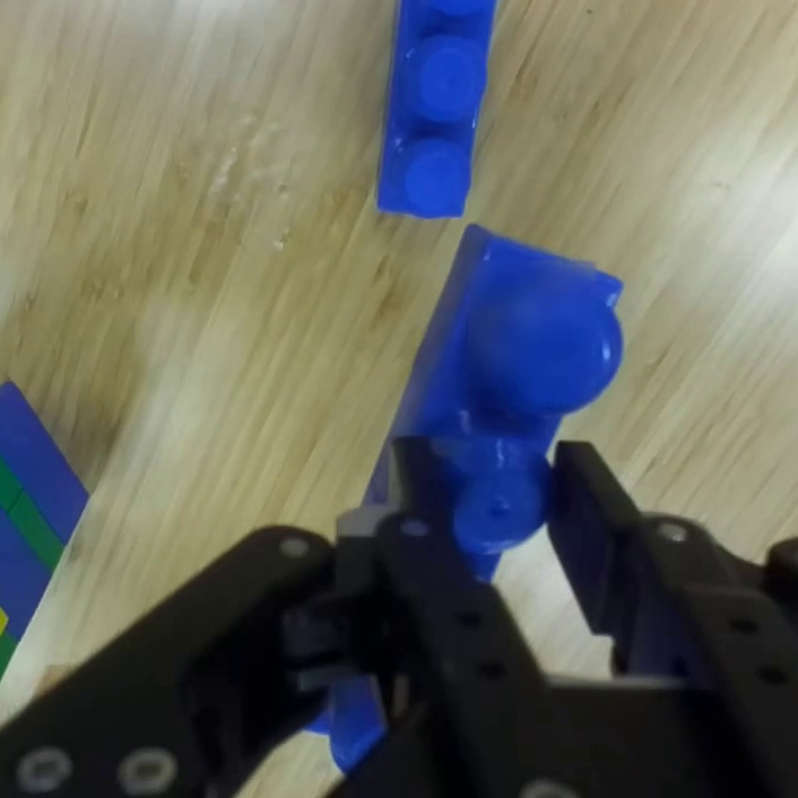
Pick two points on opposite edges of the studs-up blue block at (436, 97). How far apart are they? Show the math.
True span ≈ 2.8 cm
Edges: (389, 92), (480, 103)
Apparent span = sqrt((480 - 389)^2 + (103 - 92)^2) = 92 px
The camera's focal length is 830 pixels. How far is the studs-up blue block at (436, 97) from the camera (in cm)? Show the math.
Distance = focal length * true span / apparent span = 830 * 2.8 / 92 = 25.3 cm
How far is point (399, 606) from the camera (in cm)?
10.4
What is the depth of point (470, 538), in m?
0.163
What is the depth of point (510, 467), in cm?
16.0
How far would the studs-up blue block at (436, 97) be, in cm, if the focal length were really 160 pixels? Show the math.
Distance = focal length * true span / apparent span = 160 * 2.8 / 92 = 4.9 cm
